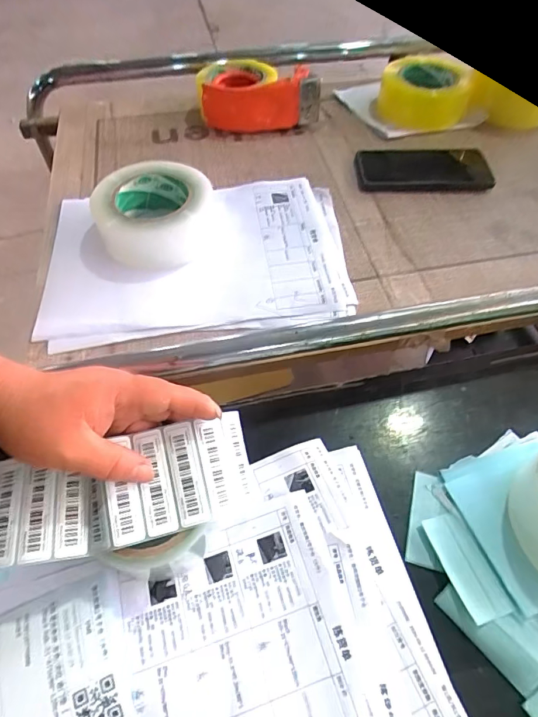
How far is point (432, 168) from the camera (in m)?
0.509
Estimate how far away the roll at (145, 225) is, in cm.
45.6
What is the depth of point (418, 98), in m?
0.546
